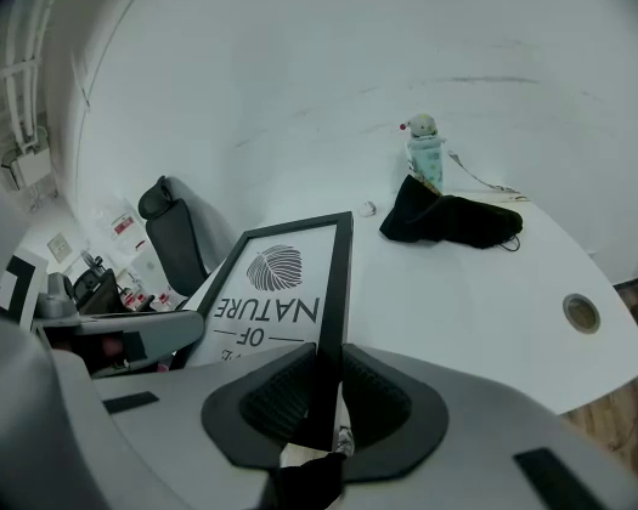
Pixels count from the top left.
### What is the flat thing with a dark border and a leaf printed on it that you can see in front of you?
It is a framed print.

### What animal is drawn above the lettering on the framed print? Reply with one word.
Leaf

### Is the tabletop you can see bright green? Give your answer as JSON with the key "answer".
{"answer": "no"}

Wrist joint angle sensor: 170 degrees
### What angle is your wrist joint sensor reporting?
My wrist joint sensor is reporting 170 degrees.

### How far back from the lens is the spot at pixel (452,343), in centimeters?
The spot at pixel (452,343) lies at roughly 18.1 cm from the camera.

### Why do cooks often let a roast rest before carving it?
Resting lets the juices settle back through the meat so that less is lost when it is cut.

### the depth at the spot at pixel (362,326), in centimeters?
Seen from the camera, the spot at pixel (362,326) lies at a depth of 24.5 cm.

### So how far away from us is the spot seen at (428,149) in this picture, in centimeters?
The camera is separated from the spot seen at (428,149) by 35.9 cm.

